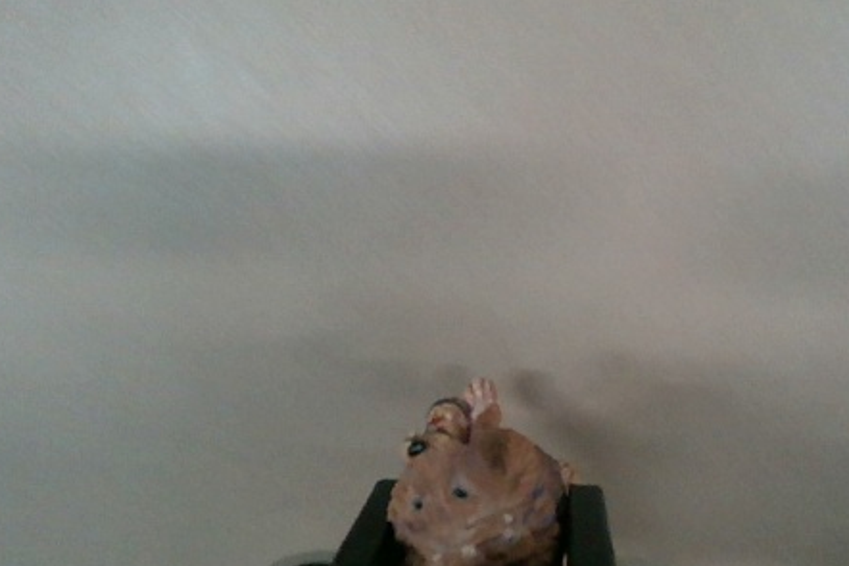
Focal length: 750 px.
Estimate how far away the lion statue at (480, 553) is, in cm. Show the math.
True size ≈ 2.8 cm
Edges: (406, 553), (559, 553)
Apparent size = 559 - 406 = 153 px
Distance = focal length · true size / apparent size = 750 · 2.8 / 153 = 13.7 cm
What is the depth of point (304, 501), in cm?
22.2
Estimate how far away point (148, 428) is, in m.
0.226
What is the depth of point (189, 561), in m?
0.232
